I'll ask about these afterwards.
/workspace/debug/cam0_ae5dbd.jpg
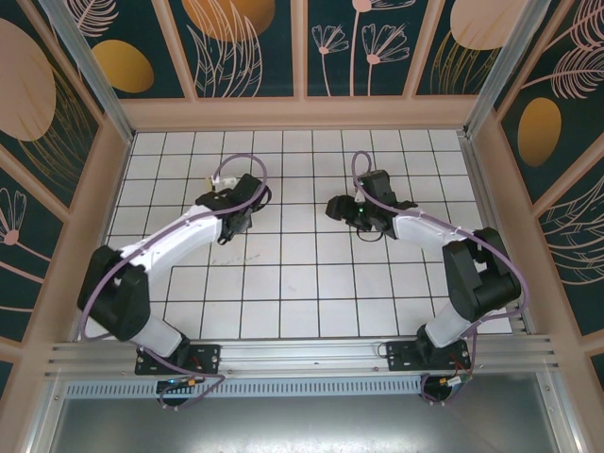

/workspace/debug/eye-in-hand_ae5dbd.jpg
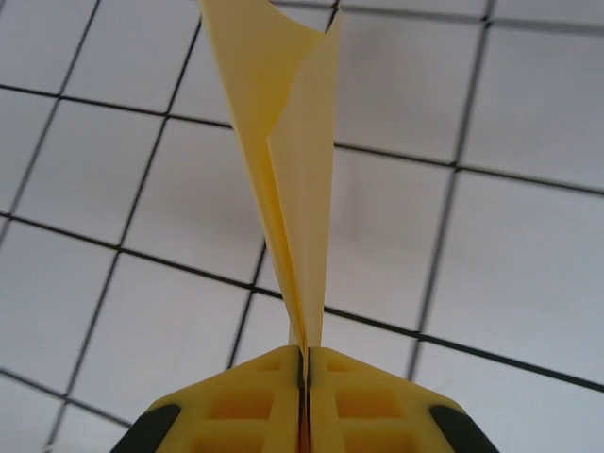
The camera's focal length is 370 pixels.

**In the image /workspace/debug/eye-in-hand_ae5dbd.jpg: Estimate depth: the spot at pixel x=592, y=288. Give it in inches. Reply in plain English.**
Around 7.5 in.

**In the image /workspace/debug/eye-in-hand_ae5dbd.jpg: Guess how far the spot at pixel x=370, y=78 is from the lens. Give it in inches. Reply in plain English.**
9.5 in from the camera.

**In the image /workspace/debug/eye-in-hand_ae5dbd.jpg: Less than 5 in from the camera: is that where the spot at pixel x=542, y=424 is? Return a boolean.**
False

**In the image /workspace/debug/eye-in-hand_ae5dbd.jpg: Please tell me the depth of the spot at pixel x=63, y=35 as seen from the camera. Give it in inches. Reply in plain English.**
12.1 in, roughly.

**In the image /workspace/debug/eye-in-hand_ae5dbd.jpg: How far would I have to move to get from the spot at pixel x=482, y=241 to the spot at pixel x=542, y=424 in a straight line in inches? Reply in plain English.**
Around 3.7 in, point to point.

